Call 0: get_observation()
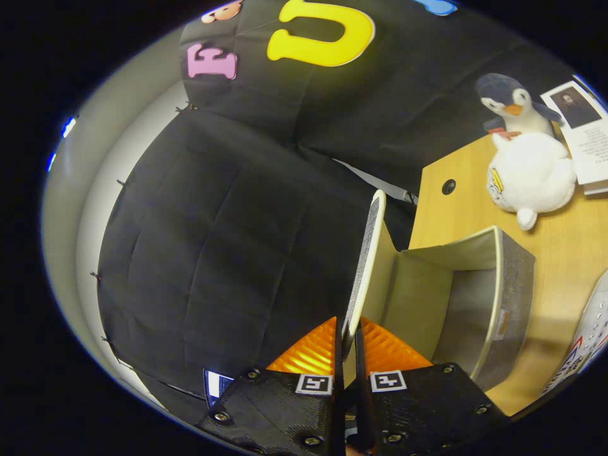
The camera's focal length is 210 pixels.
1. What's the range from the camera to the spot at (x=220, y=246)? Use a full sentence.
In this image, the depth of the spot at (x=220, y=246) is roughly 0.853 meters.
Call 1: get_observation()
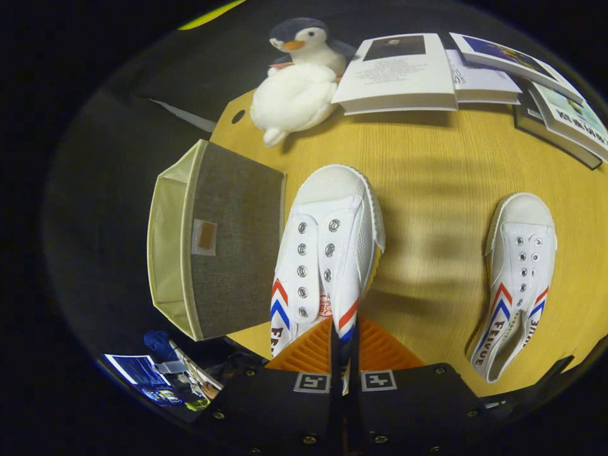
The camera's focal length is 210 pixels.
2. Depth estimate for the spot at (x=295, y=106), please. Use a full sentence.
From the viewpoint of this photo, the spot at (x=295, y=106) is 0.268 meters away.
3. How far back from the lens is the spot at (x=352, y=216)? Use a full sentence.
Seen from the camera, the spot at (x=352, y=216) lies at a depth of 0.119 meters.
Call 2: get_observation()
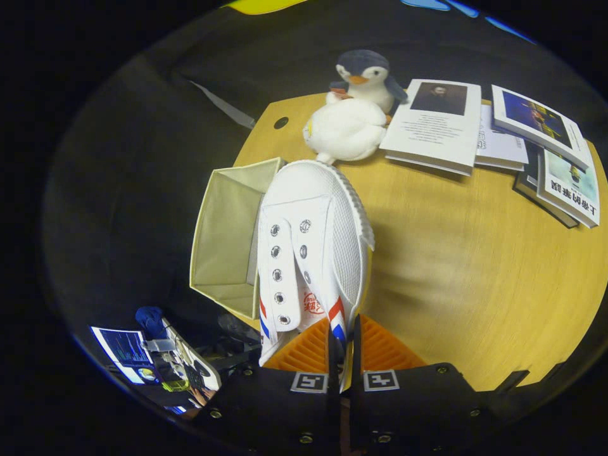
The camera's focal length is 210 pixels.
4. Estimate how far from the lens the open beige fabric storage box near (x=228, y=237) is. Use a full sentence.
The range from the camera to the open beige fabric storage box near (x=228, y=237) is 0.451 meters.
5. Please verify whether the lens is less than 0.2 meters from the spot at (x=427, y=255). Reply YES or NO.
NO
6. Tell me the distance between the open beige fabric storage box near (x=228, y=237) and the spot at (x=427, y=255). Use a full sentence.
The Euclidean distance from the open beige fabric storage box near (x=228, y=237) to the spot at (x=427, y=255) measures 0.412 meters.
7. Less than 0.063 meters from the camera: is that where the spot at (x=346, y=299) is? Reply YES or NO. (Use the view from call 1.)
NO
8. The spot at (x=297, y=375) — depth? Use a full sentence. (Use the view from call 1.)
The camera is separated from the spot at (x=297, y=375) by 0.065 meters.
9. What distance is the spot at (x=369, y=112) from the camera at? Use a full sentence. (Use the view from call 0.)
Judging by eye, the spot at (x=369, y=112) is 0.602 meters from the camera.
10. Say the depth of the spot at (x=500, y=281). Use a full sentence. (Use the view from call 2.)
Measured from the camera, the spot at (x=500, y=281) is 0.231 meters away.
